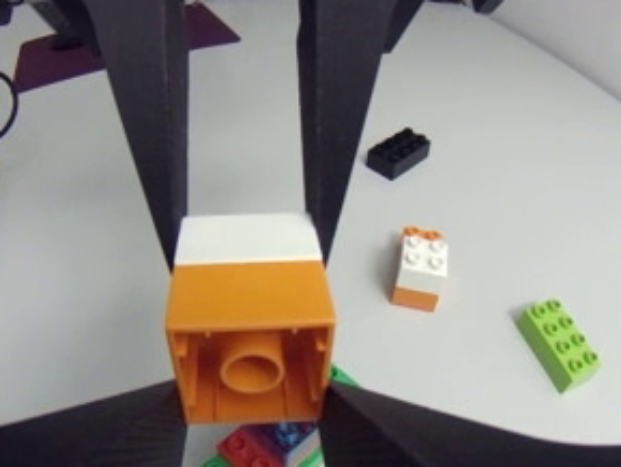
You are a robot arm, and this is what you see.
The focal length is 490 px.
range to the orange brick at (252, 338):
4 inches.
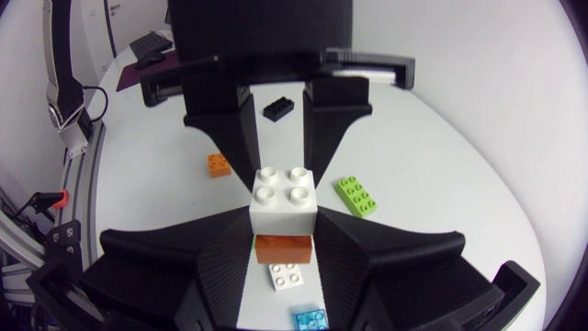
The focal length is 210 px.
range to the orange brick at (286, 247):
4 inches.
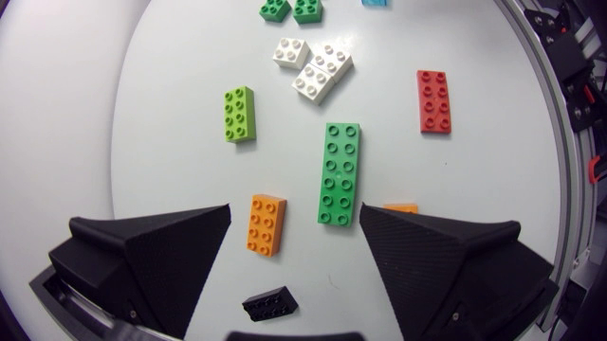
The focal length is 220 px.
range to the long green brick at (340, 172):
7 inches.
